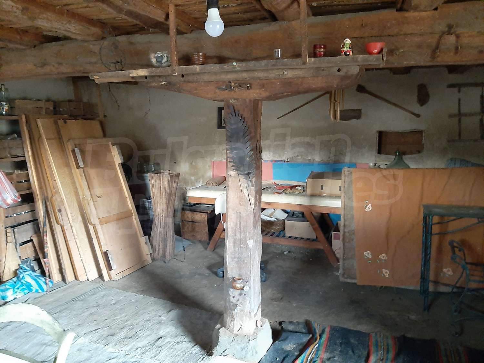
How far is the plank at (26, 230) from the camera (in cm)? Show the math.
Edge pixels: (14, 236), (39, 227)
Real span ~ 28.1 cm
Span in the image = sqrt((39 - 14)**2 + (236 - 227)**2) = 27 px
Focal length ~ 360 px
Distance = focal length * real span / span in the image = 360 * 28.1 / 27 = 374.7 cm
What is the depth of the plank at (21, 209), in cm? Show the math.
Edge pixels: (5, 213), (34, 205)
Real span ~ 31.1 cm
Span in the image = sqrt((34 - 5)**2 + (213 - 205)**2) = 30 px
Distance = focal length * real span / span in the image = 360 * 31.1 / 30 = 373.2 cm
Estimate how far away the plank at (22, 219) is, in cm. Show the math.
Edge pixels: (5, 222), (35, 215)
Real span ~ 32.1 cm
Span in the image = sqrt((35 - 5)**2 + (222 - 215)**2) = 31 px
Distance = focal length * real span / span in the image = 360 * 32.1 / 31 = 372.8 cm
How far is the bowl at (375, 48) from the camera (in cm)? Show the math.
Edge pixels: (365, 47), (384, 47)
Real span ~ 10.1 cm
Span in the image = 384 - 365 = 19 px
Distance = focal length * real span / span in the image = 360 * 10.1 / 19 = 191.4 cm
